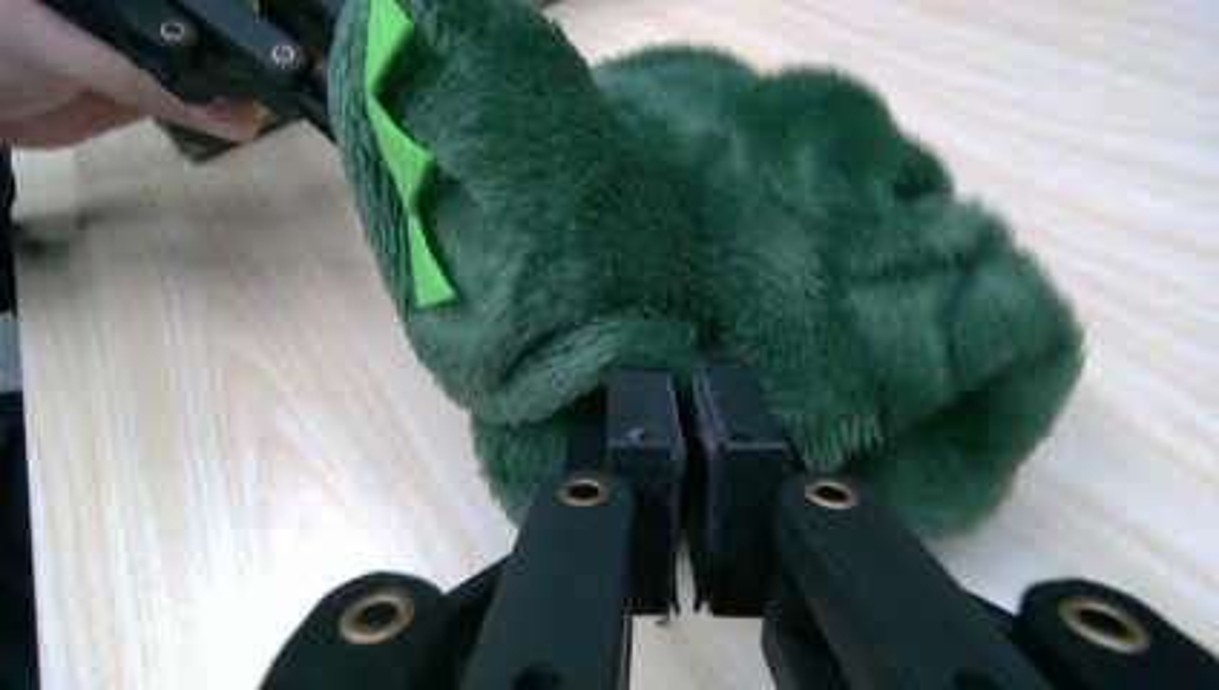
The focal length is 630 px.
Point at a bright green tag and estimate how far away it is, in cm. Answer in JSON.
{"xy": [409, 156], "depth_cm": 12.1}
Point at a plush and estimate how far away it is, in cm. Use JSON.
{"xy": [665, 205], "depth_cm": 10.3}
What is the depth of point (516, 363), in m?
0.098
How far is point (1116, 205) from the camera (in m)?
0.200
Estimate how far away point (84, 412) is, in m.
0.216
